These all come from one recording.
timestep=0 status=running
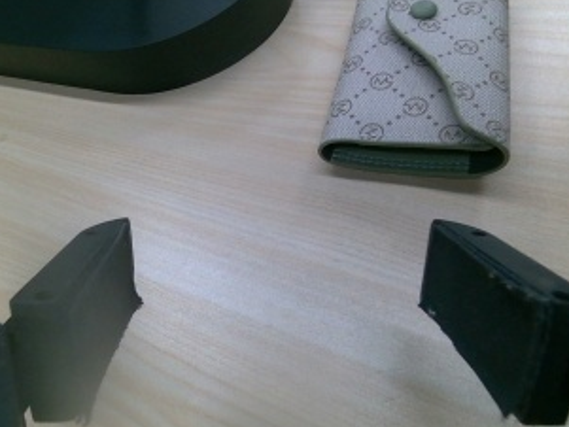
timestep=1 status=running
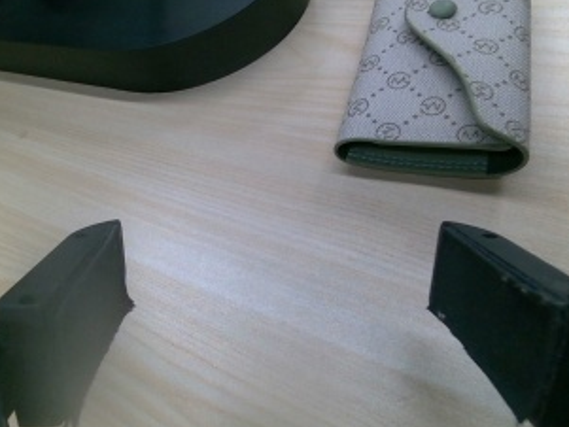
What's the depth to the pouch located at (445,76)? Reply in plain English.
It's 161 mm away.
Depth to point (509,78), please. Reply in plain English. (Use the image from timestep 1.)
152 mm.
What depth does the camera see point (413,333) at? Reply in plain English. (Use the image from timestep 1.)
136 mm from the camera.
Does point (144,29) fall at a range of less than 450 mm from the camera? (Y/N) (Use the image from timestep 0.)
Y
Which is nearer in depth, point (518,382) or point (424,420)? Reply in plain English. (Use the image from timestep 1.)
I'd say point (518,382).
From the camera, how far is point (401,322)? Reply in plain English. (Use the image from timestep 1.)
It's roughly 139 mm from the lens.
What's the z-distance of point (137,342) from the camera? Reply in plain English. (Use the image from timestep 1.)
I'd say 150 mm.
